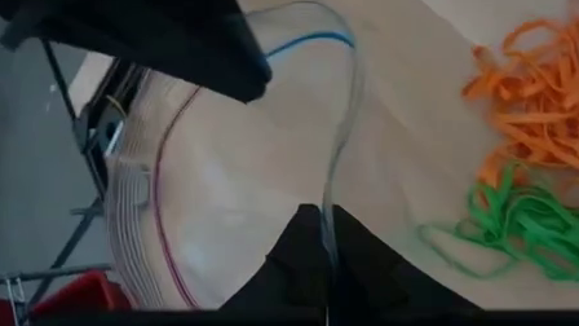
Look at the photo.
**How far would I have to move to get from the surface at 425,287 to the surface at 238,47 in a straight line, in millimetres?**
around 104 mm

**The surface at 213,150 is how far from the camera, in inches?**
around 20.3 in

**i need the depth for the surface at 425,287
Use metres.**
around 0.065 m

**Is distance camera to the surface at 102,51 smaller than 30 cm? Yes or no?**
yes

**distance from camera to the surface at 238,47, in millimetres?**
around 142 mm

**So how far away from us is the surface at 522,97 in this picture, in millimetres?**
around 297 mm

